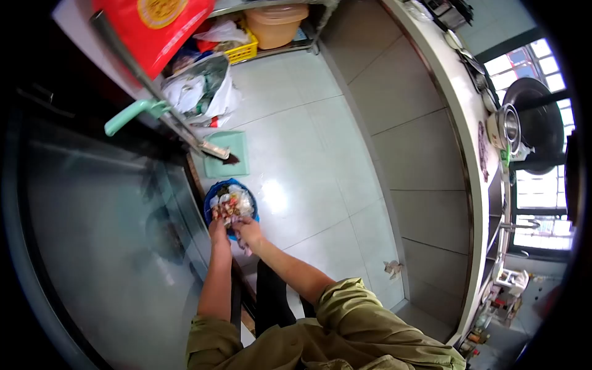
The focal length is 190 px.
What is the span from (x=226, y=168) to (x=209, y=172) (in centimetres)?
9.9

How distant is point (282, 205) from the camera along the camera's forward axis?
1.120m

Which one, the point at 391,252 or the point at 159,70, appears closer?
the point at 159,70

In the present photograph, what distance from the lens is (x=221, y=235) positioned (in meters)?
0.441

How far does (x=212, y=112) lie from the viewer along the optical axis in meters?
0.810

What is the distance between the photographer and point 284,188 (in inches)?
43.75

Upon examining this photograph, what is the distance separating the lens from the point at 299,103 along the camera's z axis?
3.630ft

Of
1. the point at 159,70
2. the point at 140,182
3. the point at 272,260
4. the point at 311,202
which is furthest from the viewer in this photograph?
the point at 311,202

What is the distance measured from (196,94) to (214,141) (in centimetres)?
28.8

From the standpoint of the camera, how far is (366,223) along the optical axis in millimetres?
1206

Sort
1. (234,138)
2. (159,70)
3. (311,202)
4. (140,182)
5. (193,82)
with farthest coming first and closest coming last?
(311,202) > (234,138) > (193,82) > (140,182) > (159,70)

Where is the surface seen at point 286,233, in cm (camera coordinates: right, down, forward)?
(-2.1, 34.0, 114.4)

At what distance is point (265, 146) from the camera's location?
1.085 m

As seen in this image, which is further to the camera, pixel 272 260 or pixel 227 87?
pixel 227 87

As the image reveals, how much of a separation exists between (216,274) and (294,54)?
4.344ft

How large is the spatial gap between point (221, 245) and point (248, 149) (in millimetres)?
727

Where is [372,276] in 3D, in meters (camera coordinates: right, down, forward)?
(0.647, 0.772, 1.249)

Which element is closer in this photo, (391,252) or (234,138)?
(234,138)

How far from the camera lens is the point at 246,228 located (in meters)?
0.446

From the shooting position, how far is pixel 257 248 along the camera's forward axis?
1.353 ft

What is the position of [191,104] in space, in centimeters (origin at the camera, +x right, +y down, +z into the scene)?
(-49.6, -37.3, 81.0)

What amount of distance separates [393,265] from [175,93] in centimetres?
184.2

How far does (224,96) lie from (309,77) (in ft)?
1.919
